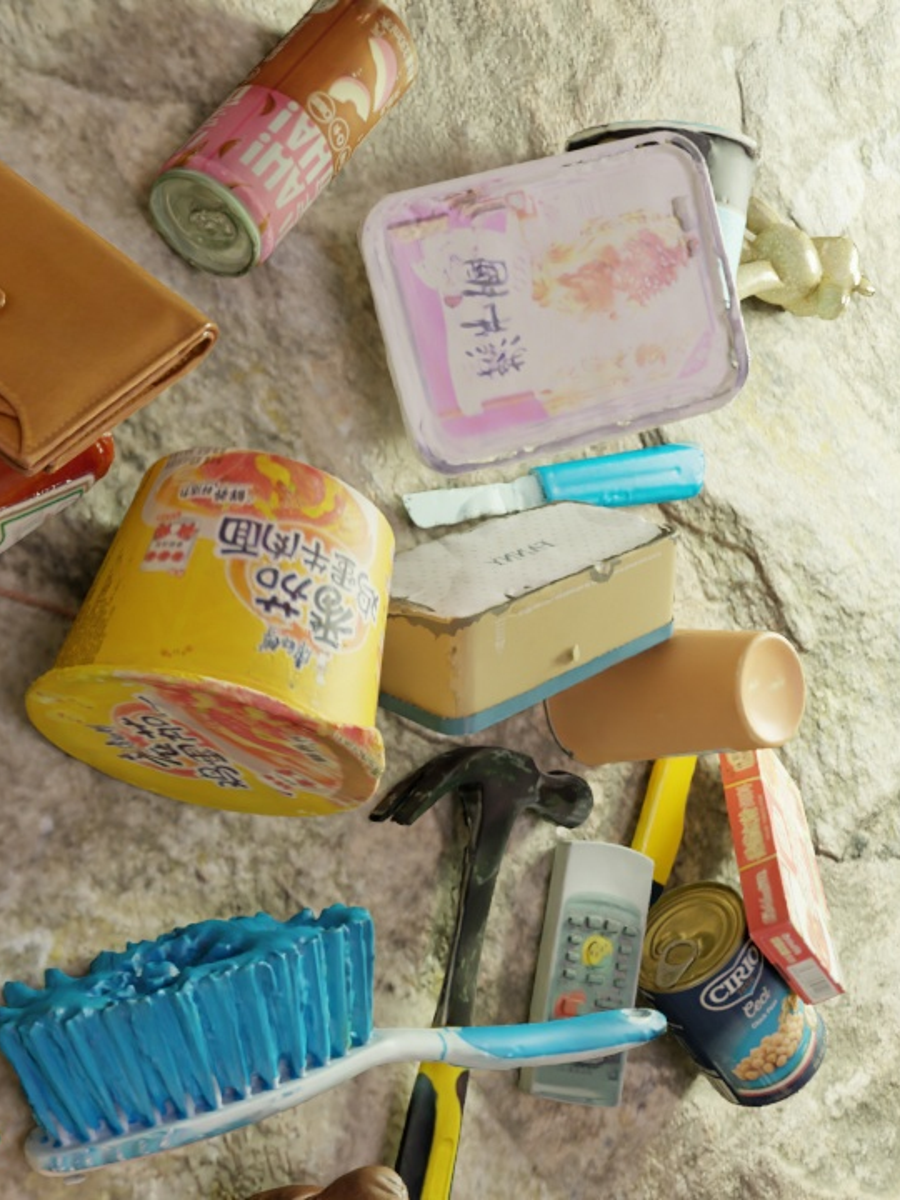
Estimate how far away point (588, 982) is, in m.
0.798
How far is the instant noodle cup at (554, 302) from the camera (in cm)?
75.3
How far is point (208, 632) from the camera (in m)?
0.559
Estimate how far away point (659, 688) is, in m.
0.764
